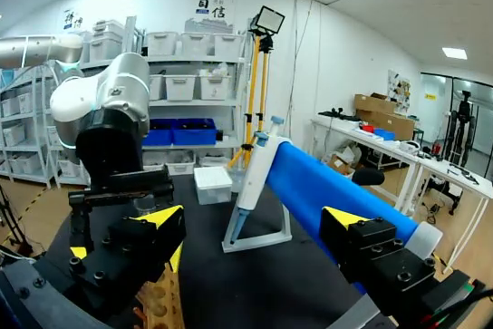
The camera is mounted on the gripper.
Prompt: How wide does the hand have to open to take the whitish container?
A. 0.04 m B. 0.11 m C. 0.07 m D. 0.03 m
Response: B

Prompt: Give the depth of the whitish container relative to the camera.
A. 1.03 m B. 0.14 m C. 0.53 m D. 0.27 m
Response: C

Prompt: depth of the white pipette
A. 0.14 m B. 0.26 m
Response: B

